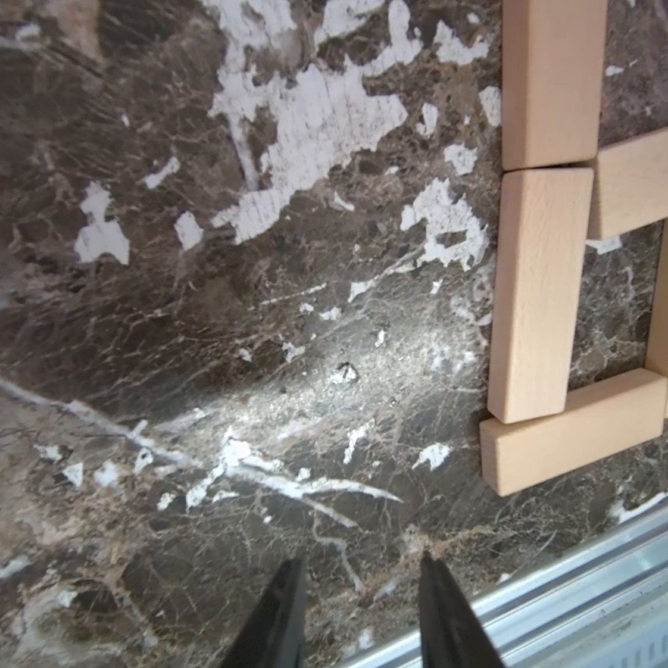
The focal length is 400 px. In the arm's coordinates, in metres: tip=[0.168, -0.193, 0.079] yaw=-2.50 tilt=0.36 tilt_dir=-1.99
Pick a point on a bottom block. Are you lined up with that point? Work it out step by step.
Bottom block: at (612, 418)
Going straight down, the gripper lands at: (311, 443)
Offset right in the picture ≈ 0.135 m
Offset up in the picture ≈ -0.003 m
Picture right, in the arm's axes = (cos(yaw), sin(yaw)) = (cos(-2.50), sin(-2.50)) = (-0.801, -0.598)
Picture up, in the arm's axes = (-sin(yaw), cos(yaw)) = (0.598, -0.801)
Move = offset right * picture right + offset up * picture up = 0.135 * (-0.801, -0.598) + (-0.003) * (0.598, -0.801) = (-0.110, -0.078) m
Goal = tip + move = (0.168, -0.193) + (-0.110, -0.078) = (0.058, -0.271) m
Distance to move = sqrt((-0.110)^2 + (-0.078)^2) = 0.135 m
Lined up (within 0.02 m)? 0.135 >= 0.02, so no
